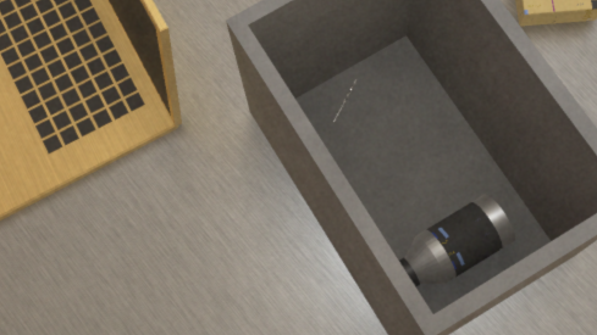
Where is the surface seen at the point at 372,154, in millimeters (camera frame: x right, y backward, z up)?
(77, -911, 14)

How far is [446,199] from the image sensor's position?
35.22 inches

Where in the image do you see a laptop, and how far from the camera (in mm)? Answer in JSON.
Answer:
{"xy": [32, 43], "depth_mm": 950}

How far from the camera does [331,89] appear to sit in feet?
3.061

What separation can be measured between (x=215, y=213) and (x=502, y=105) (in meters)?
0.306

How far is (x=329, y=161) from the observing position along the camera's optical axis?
0.684 metres

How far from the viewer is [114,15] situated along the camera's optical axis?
3.141ft

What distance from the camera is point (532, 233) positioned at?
2.892 feet

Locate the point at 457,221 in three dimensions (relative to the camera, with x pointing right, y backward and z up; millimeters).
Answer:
(150, -839, -51)

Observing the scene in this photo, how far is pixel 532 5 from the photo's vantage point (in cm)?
92.3

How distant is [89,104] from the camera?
3.044 feet

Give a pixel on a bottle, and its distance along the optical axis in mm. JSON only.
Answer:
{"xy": [458, 243], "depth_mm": 828}

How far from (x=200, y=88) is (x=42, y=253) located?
9.28 inches

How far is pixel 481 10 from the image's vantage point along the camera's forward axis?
728 millimetres

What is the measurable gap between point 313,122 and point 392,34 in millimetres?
124
